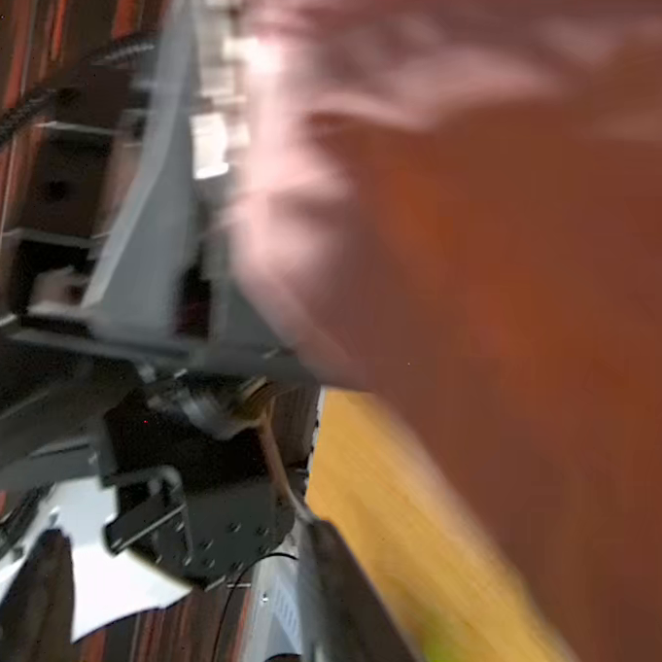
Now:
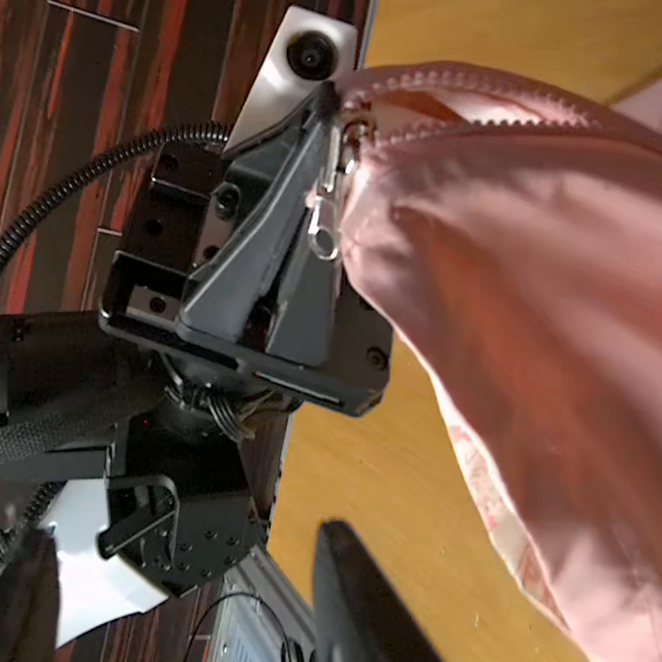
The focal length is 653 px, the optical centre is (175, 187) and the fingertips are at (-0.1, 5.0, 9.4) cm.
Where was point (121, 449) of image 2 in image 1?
[105, 446]
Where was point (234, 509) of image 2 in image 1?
[254, 499]
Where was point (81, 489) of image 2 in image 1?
[70, 490]
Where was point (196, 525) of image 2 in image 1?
[211, 519]
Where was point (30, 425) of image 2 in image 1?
out of view
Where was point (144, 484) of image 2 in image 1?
[148, 475]
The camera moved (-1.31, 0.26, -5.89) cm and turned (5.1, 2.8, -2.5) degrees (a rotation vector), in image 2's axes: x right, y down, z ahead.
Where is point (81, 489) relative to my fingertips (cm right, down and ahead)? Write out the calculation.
In image 1: (70, 490)
Lens distortion: small
Corrected for the turn = (70, 490) rotated by (-5.1, -2.8, 2.5) degrees = (16, 561)
Parallax in y = 561 − 489 = 72 px
Pixels from centre = 561 − 187 = 374 px
Depth = (focal length × move down − pixels from centre × move ahead) ÷ parallax = (653 × 0.26 − 374 × (-5.89)) ÷ 72 = (169.78 − (-2202.86)) ÷ 72 = 2372.64 ÷ 72 = 33.0 cm
Right of the camera ≈ -4.8 cm
Down from the camera ≈ 14.3 cm
From the fingertips = (right, down, depth) − fingertips = (-4.8, 14.3, 33.0) − (-0.1, 5.0, 9.4) = (-4.7, 9.3, 23.6) cm
If I closed now, would that point be between the fingertips? no
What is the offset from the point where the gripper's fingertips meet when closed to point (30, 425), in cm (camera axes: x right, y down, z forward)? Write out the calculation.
In image 1: out of view, so can't triangulate
Estimated depth ≈ 26.4 cm
Right of the camera ≈ -5.9 cm
Down from the camera ≈ 9.0 cm
From the fingertips = (right, down, depth) − fingertips = (-5.9, 9.0, 26.4) − (-0.1, 5.0, 9.4) = (-5.8, 4.0, 17.0) cm
If I closed now, would that point be between the fingertips? no
